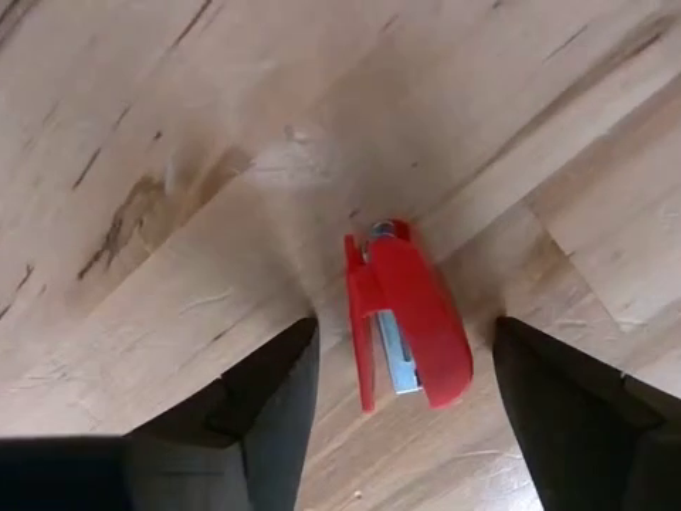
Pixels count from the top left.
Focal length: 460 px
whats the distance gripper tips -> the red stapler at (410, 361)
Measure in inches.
0.3 inches

